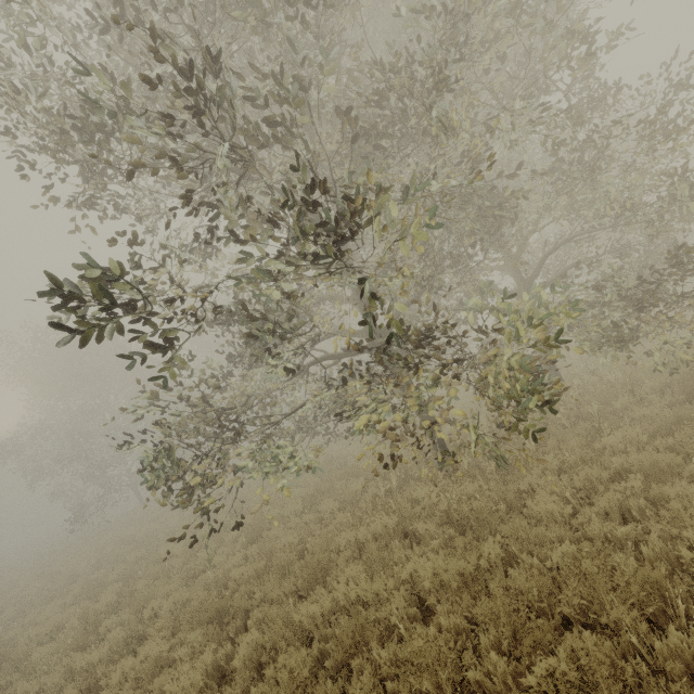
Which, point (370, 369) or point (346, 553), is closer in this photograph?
point (370, 369)

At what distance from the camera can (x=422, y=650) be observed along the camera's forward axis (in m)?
3.91

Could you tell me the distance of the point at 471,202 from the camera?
802cm

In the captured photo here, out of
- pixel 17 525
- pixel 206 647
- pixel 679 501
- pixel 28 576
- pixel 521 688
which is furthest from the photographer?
pixel 17 525

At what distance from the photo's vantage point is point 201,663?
18.8 feet

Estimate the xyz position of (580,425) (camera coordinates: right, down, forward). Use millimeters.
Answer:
(5351, 1800, 7945)

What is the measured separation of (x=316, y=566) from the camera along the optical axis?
6.95 m

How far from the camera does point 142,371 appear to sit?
31.2 metres

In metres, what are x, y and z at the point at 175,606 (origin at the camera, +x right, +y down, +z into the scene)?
(-4.14, 6.26, 8.36)

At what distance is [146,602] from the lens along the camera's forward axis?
898cm

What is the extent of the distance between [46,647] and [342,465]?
994 cm

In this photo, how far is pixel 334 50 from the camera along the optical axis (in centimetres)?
489

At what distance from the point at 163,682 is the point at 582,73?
597 inches

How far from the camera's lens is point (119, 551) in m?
16.3

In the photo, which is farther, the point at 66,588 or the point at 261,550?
the point at 66,588

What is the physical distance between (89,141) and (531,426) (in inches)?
290

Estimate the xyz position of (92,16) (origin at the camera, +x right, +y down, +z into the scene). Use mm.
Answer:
(-3475, -4512, 4742)

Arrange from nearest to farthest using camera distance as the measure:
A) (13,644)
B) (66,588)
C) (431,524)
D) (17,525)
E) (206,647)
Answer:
(206,647), (431,524), (13,644), (66,588), (17,525)

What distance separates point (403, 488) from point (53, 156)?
9.79 meters

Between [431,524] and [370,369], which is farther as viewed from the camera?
[431,524]

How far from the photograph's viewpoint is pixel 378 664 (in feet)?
14.9

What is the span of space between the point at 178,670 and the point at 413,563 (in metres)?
4.55
